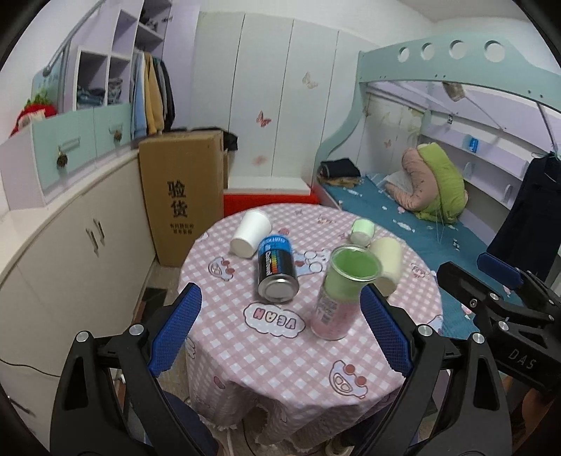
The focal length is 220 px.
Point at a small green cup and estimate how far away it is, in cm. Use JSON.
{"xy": [363, 230], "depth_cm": 48.4}
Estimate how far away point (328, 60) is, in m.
1.39
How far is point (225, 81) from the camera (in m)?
1.38
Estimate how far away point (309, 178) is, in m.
1.95
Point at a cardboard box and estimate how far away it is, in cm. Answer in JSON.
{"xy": [182, 200], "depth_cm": 109.8}
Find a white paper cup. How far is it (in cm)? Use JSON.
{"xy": [251, 228], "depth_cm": 43.3}
